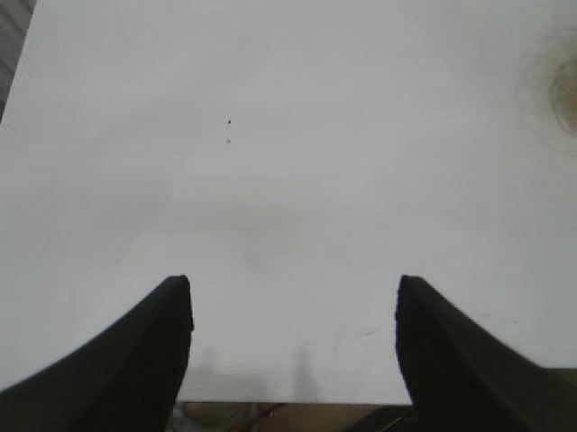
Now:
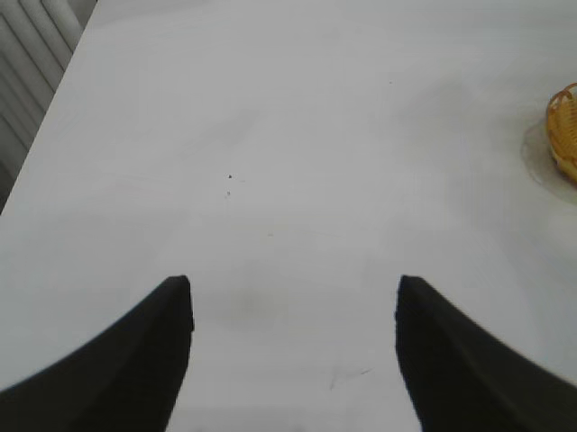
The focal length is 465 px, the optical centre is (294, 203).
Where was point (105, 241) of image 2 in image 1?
[100, 195]
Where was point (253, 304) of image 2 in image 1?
[257, 264]
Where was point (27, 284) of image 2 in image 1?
[24, 241]
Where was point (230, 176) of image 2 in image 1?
[229, 121]
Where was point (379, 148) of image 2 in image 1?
[392, 86]
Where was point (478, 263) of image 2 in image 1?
[491, 221]
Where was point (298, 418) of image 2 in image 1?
[302, 379]
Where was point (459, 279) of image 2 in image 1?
[470, 239]
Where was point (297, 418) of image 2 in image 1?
[300, 380]
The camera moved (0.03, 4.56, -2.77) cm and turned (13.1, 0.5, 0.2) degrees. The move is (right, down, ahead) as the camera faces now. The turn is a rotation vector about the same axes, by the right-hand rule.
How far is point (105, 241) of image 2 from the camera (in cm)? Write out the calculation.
Match in image 1: (100, 195)
Lens distortion: small
Without the rotation = (100, 195) rotated by (-13.1, -0.5, -0.2) degrees = (91, 304)
Shift in y = 304 − 241 = 63 px
Pixels from centre = 304 − 203 = 101 px
Depth = (focal length × move down − pixels from centre × move ahead) ÷ shift = (465 × 4.56 − 101 × (-2.77)) ÷ 63 = (2120.4 − (-279.77)) ÷ 63 = 2400.17 ÷ 63 = 38.1 cm
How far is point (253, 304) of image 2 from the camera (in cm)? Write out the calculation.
Match in image 1: (257, 264)
Lens distortion: small
Without the rotation = (257, 264) rotated by (-13.1, -0.5, -0.2) degrees = (251, 378)
Shift in y = 378 − 304 = 74 px
Pixels from centre = 378 − 203 = 175 px
Depth = (focal length × move down − pixels from centre × move ahead) ÷ shift = (465 × 4.56 − 175 × (-2.77)) ÷ 74 = (2120.4 − (-484.75)) ÷ 74 = 2605.15 ÷ 74 = 35.2 cm
